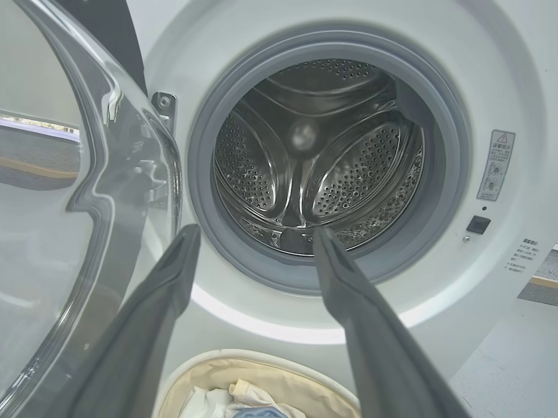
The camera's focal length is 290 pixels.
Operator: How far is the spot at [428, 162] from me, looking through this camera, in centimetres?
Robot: 34.9
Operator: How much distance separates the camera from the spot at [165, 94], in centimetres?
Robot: 30.2
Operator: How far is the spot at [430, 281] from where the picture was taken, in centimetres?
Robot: 40.5
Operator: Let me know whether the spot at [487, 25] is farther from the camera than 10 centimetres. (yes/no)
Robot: Yes.
